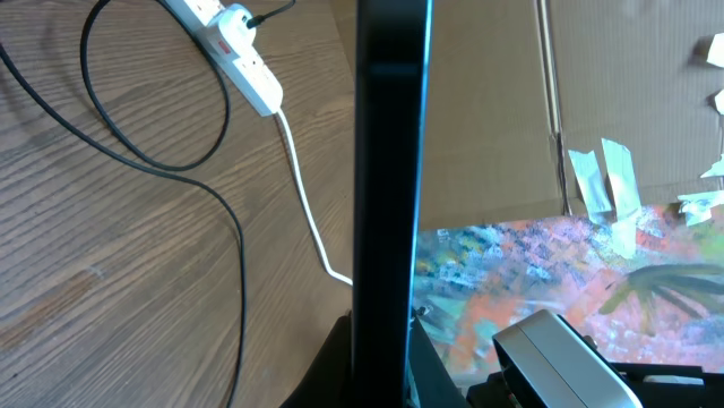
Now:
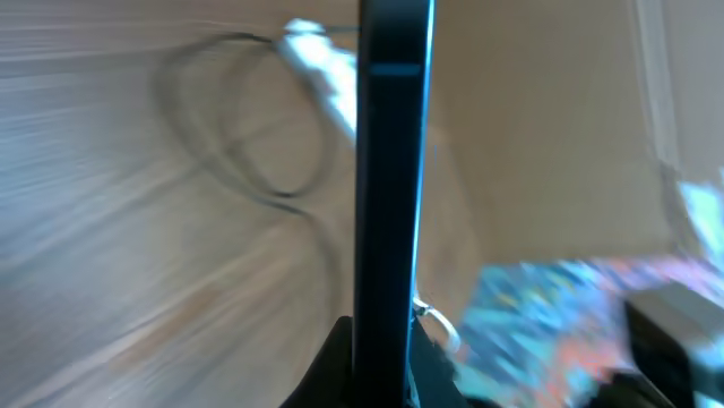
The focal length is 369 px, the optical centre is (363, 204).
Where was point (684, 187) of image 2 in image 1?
[574, 155]
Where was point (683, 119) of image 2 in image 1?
[573, 92]
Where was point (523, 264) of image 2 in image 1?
[438, 231]
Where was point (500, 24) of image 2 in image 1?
out of view
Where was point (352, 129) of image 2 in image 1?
[260, 97]
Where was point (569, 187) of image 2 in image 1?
[478, 155]
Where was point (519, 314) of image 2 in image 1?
[434, 277]
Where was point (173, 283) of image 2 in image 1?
[25, 273]
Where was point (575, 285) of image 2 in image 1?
[482, 246]
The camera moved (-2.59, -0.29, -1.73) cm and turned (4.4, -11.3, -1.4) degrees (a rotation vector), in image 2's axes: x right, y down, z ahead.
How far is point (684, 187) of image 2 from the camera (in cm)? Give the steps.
Match in image 1: (574, 155)
Lens distortion: small
With the camera's turn undone = (574, 155) rotated by (-4.4, 11.3, 1.4) degrees = (683, 185)
Shift in y = 185 - 187 = -2 px, too small to triangulate
Depth by eye ≈ 77.0 cm
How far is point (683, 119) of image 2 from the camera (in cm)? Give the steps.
Match in image 1: (573, 92)
Lens distortion: small
With the camera's turn undone = (573, 92) rotated by (-4.4, 11.3, 1.4) degrees = (680, 115)
Shift in y = 115 - 119 = -4 px, too small to triangulate
Depth by eye ≈ 72.7 cm
